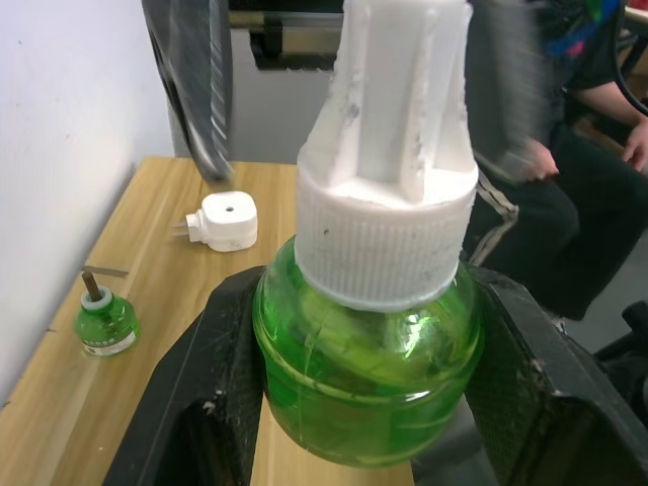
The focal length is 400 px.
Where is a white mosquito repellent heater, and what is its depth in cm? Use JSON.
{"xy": [227, 221], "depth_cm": 37.1}
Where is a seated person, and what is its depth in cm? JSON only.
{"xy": [591, 153], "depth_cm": 90.2}
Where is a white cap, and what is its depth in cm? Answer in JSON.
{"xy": [387, 204], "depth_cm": 5.3}
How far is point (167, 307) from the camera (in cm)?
35.8
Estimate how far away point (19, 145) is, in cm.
31.9
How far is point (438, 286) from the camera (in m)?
0.061
